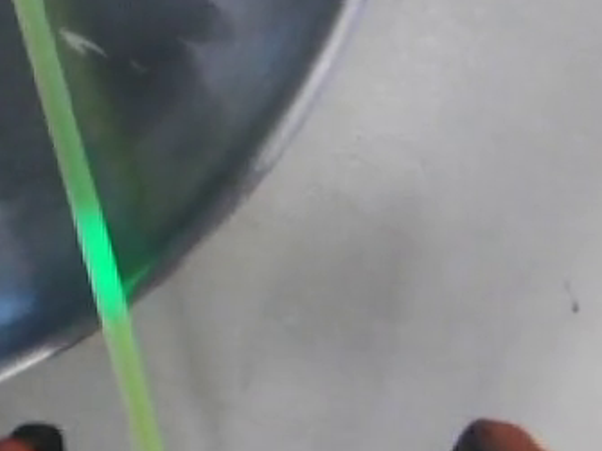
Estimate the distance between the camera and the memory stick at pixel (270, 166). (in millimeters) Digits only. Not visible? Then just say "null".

null

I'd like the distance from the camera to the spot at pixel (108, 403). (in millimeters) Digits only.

178

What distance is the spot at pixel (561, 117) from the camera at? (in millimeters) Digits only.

172

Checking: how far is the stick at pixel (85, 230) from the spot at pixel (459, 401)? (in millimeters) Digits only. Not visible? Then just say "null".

82

